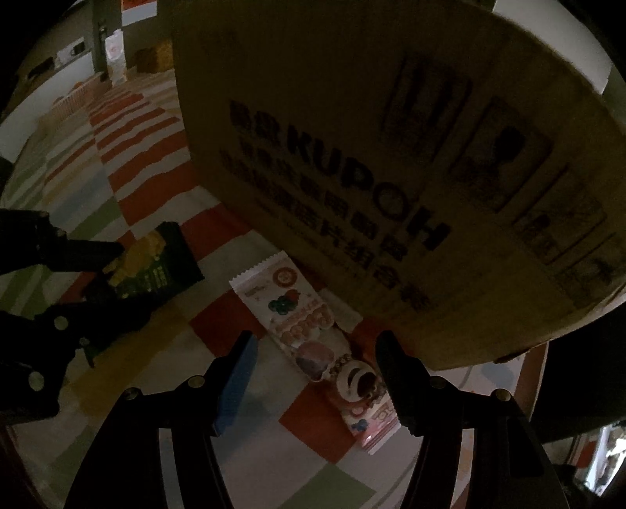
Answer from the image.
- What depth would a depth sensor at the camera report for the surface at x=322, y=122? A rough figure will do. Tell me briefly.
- It's 6 centimetres away.
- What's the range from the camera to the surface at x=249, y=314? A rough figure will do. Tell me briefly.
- The surface at x=249, y=314 sits about 14 centimetres away.
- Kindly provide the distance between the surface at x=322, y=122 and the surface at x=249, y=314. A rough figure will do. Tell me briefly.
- Around 11 centimetres, point to point.
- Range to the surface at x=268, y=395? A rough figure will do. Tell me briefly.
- 12 centimetres from the camera.
